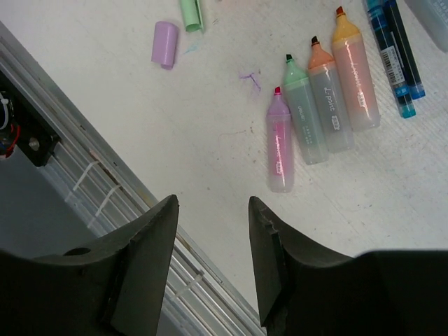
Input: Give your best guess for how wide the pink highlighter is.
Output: Around 23 mm
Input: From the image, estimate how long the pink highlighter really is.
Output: Around 104 mm
